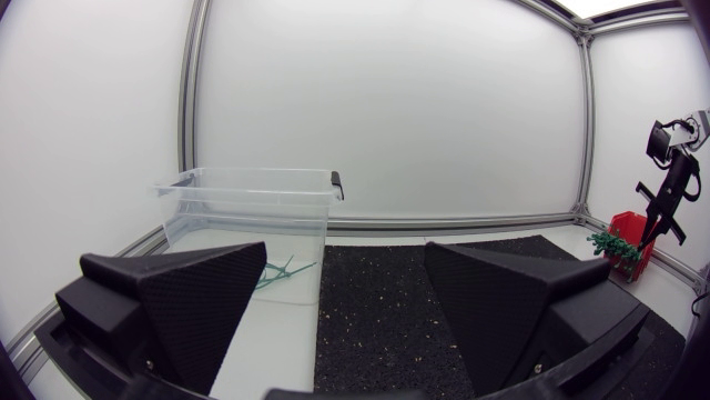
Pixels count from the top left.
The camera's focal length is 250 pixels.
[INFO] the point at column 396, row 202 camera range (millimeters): 646
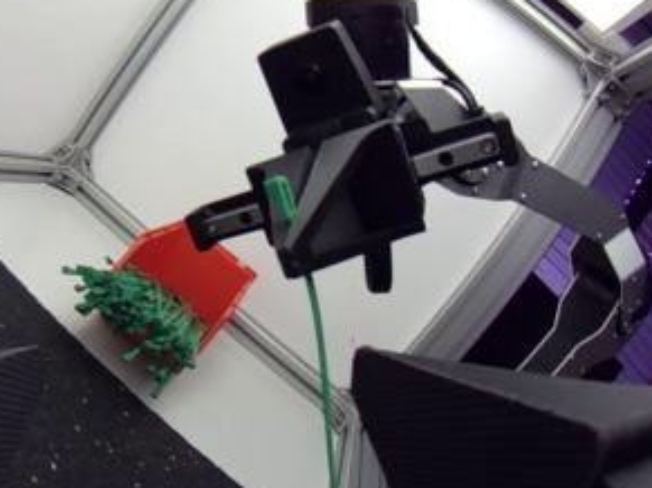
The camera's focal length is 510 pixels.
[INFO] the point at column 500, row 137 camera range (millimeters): 205
